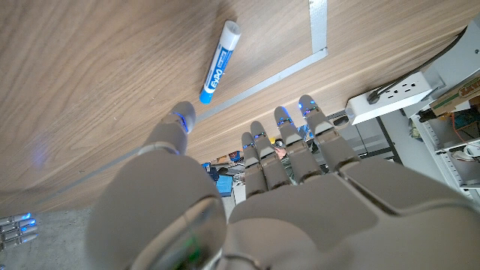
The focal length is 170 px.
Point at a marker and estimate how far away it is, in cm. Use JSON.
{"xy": [218, 62], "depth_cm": 20.3}
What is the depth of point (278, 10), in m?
0.178
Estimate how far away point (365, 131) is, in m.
1.820
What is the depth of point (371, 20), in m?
0.213
